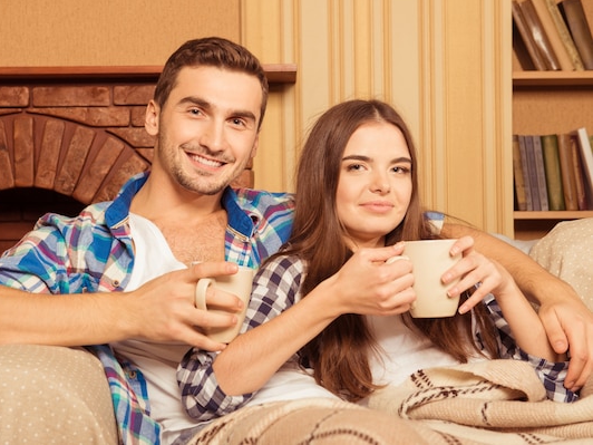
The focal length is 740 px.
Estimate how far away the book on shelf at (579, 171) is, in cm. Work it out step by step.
Endpoints: (572, 133), (584, 210)
Physical size ≈ 26.4 cm
Apparent size = sqrt((584 - 572)^2 + (210 - 133)^2) = 78 px
Depth = focal length * physical size / apparent size = 740 * 26.4 / 78 = 250.5 cm
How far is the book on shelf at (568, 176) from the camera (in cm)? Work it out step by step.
Endpoints: (565, 134), (571, 210)
Physical size ≈ 26.0 cm
Apparent size = sqrt((571 - 565)^2 + (210 - 134)^2) = 76 px
Depth = focal length * physical size / apparent size = 740 * 26.0 / 76 = 253.2 cm
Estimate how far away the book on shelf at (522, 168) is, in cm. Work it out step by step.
Endpoints: (516, 135), (525, 210)
Physical size ≈ 26.0 cm
Apparent size = sqrt((525 - 516)^2 + (210 - 135)^2) = 76 px
Depth = focal length * physical size / apparent size = 740 * 26.0 / 76 = 253.2 cm
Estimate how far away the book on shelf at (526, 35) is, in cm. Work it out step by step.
Endpoints: (512, 1), (541, 70)
Physical size ≈ 26.1 cm
Apparent size = sqrt((541 - 512)^2 + (70 - 1)^2) = 75 px
Depth = focal length * physical size / apparent size = 740 * 26.1 / 75 = 257.5 cm
